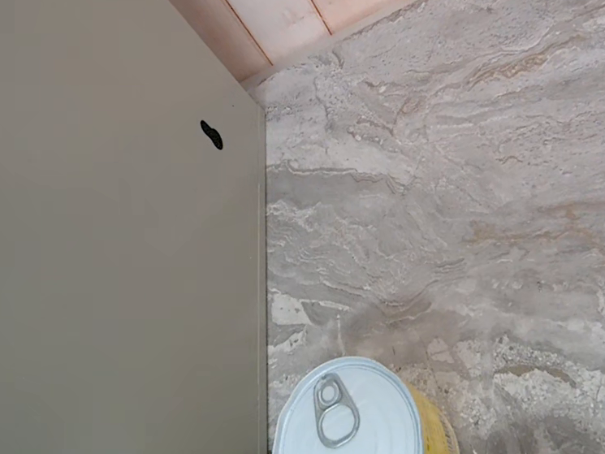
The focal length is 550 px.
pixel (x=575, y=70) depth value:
33.5 cm
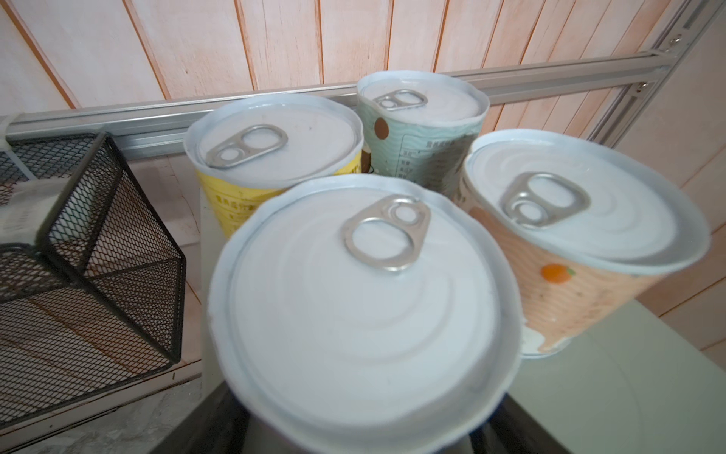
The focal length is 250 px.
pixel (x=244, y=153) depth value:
10.1 cm
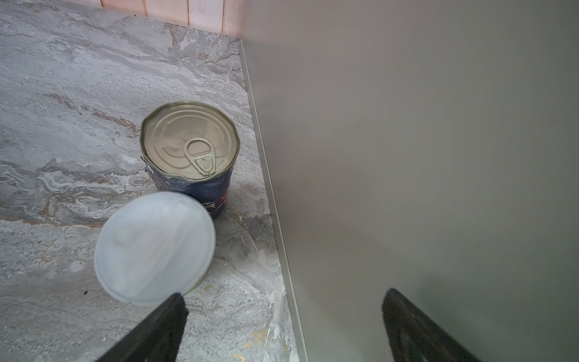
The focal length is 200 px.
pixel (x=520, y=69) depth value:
6.2 cm
